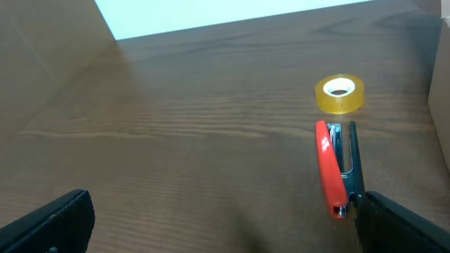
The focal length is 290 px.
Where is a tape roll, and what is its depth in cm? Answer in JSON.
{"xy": [340, 88], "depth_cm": 34.2}
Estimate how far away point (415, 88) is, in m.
0.328
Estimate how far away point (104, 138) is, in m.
0.421
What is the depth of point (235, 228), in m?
0.256
